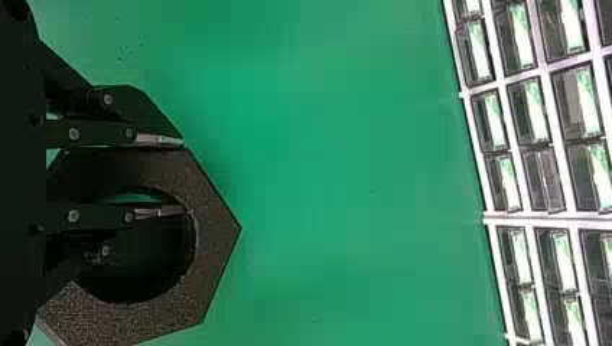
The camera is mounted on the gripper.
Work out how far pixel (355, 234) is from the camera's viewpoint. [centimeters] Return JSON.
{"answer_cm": 29.9}
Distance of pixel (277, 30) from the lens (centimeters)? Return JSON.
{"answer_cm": 27.0}
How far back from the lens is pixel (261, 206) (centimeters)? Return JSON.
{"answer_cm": 25.4}
